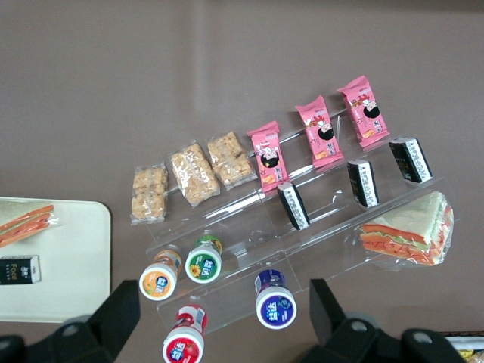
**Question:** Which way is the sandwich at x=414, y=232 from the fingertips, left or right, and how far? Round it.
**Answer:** About 23 cm right.

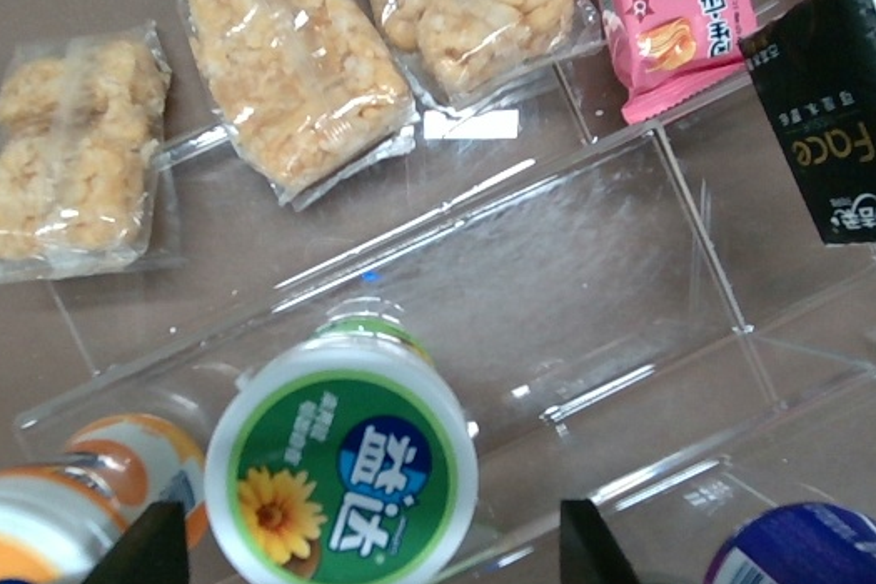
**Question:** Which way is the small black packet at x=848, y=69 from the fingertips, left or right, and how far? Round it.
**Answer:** About 12 cm right.

